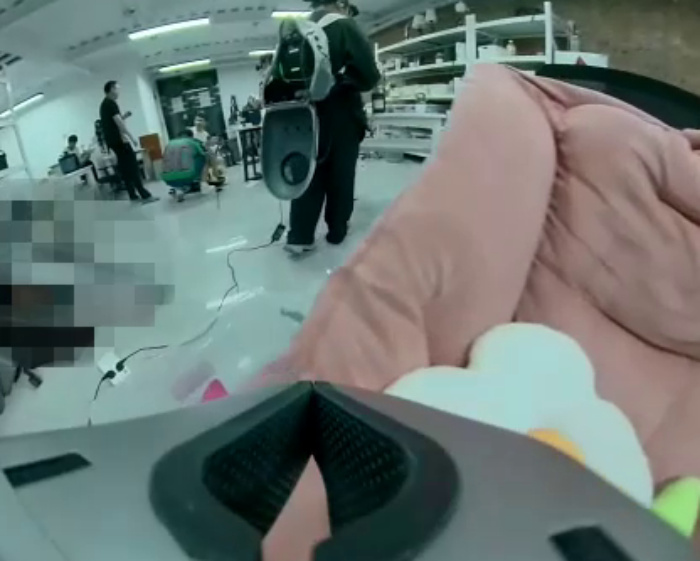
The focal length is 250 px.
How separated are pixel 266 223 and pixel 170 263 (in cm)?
80.7

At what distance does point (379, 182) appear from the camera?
277.0cm

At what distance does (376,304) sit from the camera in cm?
21.7

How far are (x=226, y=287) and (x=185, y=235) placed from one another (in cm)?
97.2

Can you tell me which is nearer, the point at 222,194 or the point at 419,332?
the point at 419,332

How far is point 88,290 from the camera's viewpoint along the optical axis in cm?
8.3

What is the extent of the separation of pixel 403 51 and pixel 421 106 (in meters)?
2.631

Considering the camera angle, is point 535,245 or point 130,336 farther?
point 130,336

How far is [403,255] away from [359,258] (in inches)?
1.56

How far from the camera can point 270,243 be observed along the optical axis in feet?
5.465

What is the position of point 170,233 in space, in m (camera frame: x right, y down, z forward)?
(-1.559, -0.395, 1.853)

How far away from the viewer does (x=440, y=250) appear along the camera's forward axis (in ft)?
0.716

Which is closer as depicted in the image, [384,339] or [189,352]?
[384,339]

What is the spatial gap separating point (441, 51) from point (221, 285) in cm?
388.5

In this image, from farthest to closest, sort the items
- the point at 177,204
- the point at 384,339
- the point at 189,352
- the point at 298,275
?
the point at 177,204 > the point at 298,275 > the point at 189,352 > the point at 384,339

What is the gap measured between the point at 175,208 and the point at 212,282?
180.3 centimetres

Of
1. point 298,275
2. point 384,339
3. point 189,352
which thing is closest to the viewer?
point 384,339

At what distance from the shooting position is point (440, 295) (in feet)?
0.739

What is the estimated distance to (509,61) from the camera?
189.1cm

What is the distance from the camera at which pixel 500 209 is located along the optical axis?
218 millimetres

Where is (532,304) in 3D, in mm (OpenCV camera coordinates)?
(205, 29, 258)

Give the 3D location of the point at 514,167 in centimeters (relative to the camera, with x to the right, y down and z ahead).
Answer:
(16.4, -10.6, 21.5)

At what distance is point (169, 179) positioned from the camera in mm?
2303
